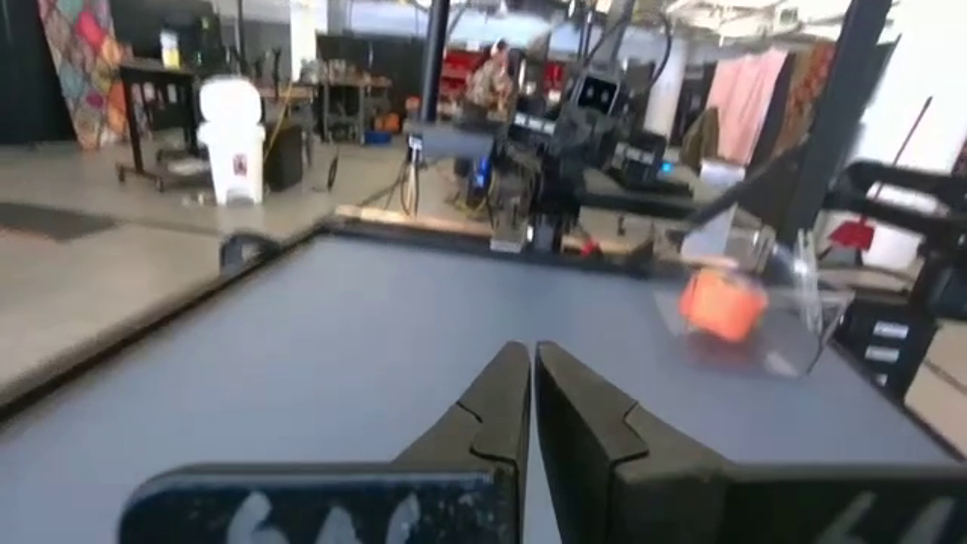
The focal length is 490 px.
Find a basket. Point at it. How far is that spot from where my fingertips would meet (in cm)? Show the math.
Where the fingertips would meet: pixel (533, 362), depth ≈ 11.0 cm
Basket: pixel (756, 302), depth ≈ 48.7 cm
Forward = object depth − fingertip depth = 48.7 − 11.0 = 37.7 cm
Right of the fingertips ≈ 25.9 cm
Down from the fingertips ≈ 0.7 cm
Distance = √(forward² + right² + down²) = √(37.7² + 25.9² + 0.7²) = 45.7 cm
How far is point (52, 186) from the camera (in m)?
3.712
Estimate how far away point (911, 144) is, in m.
3.296
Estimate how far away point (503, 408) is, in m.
0.072
